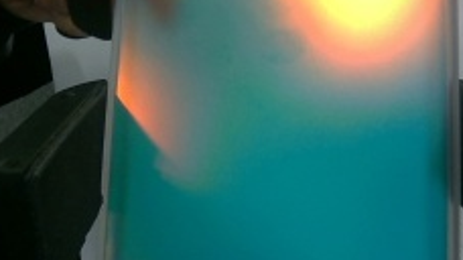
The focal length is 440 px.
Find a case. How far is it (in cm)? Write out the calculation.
Position in the image: (283, 96)
Edge pixels: (112, 85), (457, 85)
Apparent size = 457 - 112 = 345 px
Physical size ~ 6.3 cm
Depth = focal length * physical size / apparent size = 440 * 6.3 / 345 = 8.0 cm
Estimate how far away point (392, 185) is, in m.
0.08
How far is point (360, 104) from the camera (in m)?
0.08
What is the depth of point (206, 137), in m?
0.08
